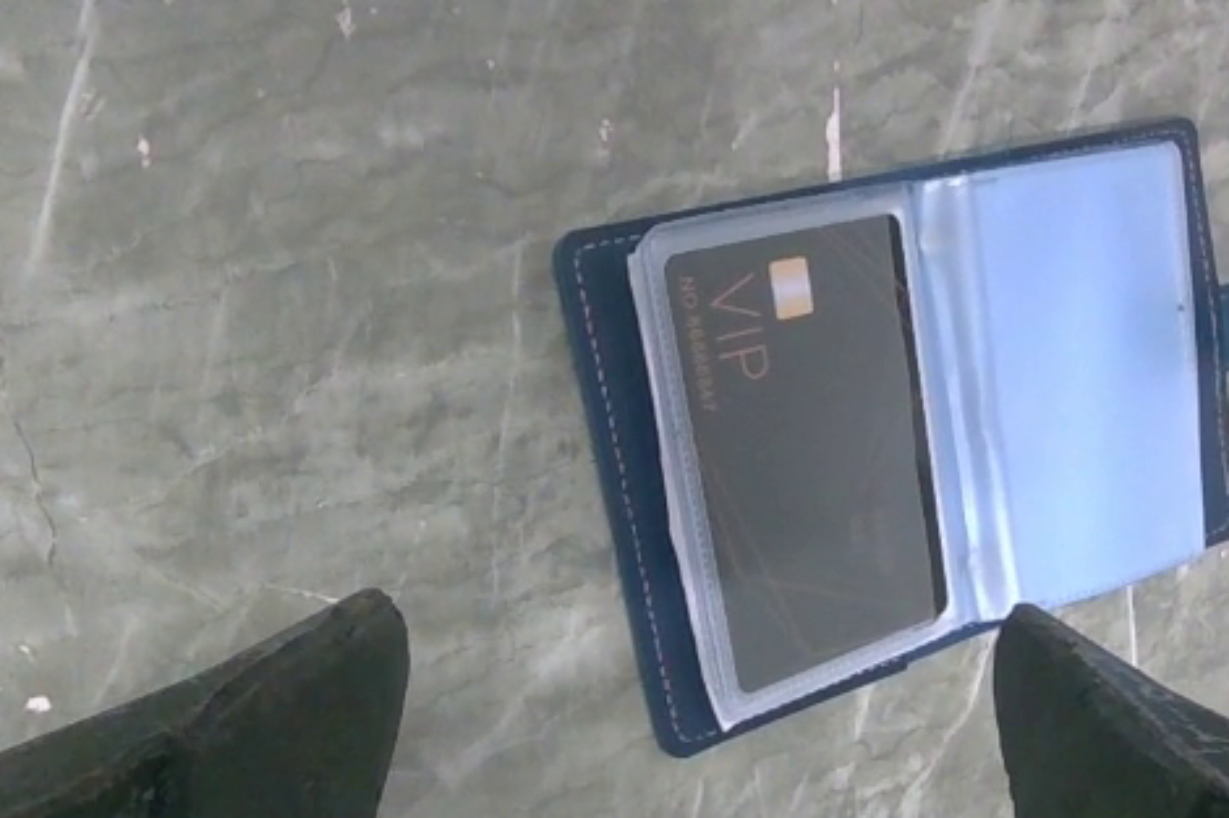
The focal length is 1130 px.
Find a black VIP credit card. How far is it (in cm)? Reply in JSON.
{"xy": [788, 304], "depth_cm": 21.5}
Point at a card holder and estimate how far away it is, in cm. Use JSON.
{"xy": [1057, 330], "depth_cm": 24.3}
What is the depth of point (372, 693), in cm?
13.5
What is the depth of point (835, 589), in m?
0.229
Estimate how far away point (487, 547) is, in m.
0.208
